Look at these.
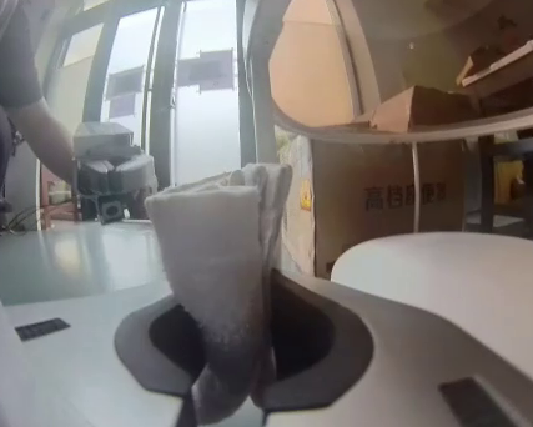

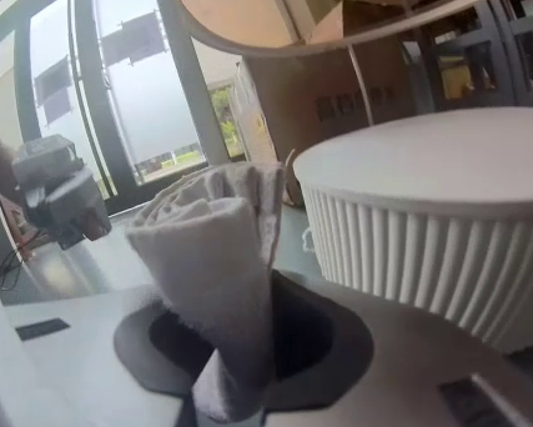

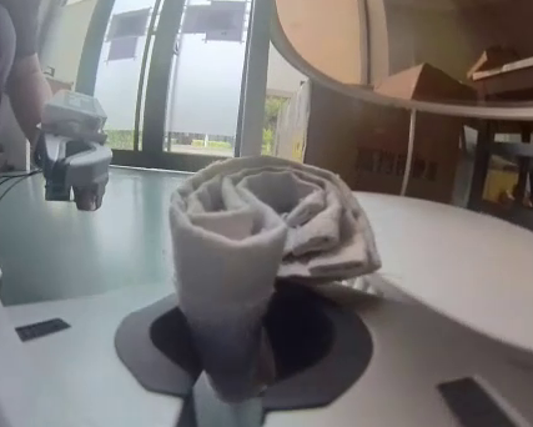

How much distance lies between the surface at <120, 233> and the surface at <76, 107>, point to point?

That's roughly 40 centimetres.

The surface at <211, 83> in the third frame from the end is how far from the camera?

I'd say 134 centimetres.

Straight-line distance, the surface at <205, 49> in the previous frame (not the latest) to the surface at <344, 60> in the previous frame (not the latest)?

Close to 126 centimetres.

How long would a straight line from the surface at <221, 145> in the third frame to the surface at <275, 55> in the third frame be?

Looks like 89 centimetres.

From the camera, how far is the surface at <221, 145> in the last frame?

I'd estimate 141 centimetres.

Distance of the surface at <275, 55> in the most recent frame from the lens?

Estimated at 120 centimetres.

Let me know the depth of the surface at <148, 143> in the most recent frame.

Somewhere near 130 centimetres.

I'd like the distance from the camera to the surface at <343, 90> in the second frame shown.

Around 51 centimetres.

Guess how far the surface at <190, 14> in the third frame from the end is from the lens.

Roughly 117 centimetres from the viewpoint.

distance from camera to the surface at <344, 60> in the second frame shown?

Approximately 48 centimetres.

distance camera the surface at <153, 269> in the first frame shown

It's roughly 70 centimetres from the lens.

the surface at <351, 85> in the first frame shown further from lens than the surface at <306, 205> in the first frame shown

yes

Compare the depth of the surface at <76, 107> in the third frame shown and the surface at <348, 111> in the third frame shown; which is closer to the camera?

the surface at <76, 107> in the third frame shown

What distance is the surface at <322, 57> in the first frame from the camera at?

142 centimetres.

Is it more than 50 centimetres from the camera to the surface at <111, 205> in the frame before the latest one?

yes

